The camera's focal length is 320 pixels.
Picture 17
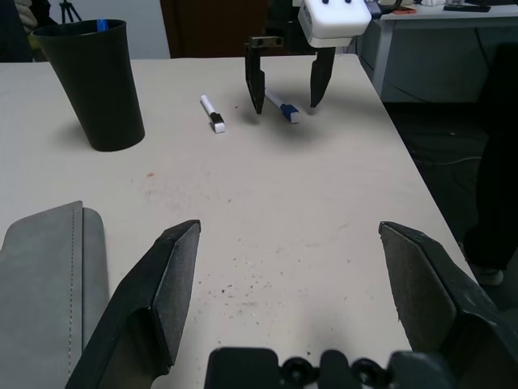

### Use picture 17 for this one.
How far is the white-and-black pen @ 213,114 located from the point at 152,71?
The segment joining the white-and-black pen @ 213,114 and the point at 152,71 has a length of 271 millimetres.

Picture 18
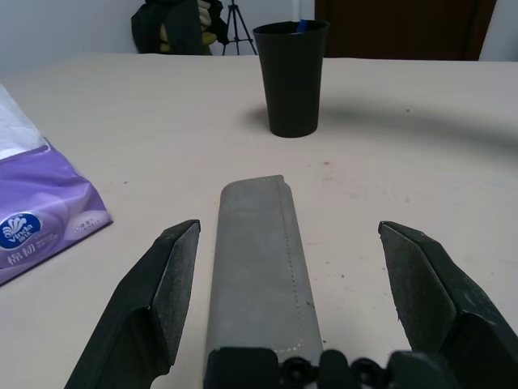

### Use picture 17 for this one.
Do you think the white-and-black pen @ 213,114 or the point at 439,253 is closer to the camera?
The nearer to the camera, of the white-and-black pen @ 213,114 and the point at 439,253, is the point at 439,253.

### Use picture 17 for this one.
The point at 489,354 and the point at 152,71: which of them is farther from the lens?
Of the pair the point at 489,354 and the point at 152,71, the one farther out is the point at 152,71.

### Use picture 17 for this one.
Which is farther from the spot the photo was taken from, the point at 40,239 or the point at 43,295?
Between the point at 43,295 and the point at 40,239, the one that lies farther from the camera is the point at 40,239.

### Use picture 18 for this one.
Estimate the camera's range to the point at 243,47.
The point at 243,47 lies at roughly 2168 millimetres from the camera.

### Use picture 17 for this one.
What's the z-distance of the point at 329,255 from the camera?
The image puts the point at 329,255 at a depth of 207 millimetres.

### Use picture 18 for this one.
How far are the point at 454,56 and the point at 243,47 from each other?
The point at 454,56 and the point at 243,47 are 1283 millimetres apart.

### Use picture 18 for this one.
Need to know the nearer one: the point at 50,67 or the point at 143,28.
Measured from the camera, the closer of the point at 50,67 and the point at 143,28 is the point at 50,67.

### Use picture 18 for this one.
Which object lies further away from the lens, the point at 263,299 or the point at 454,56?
Of the point at 263,299 and the point at 454,56, the one with the larger depth is the point at 454,56.

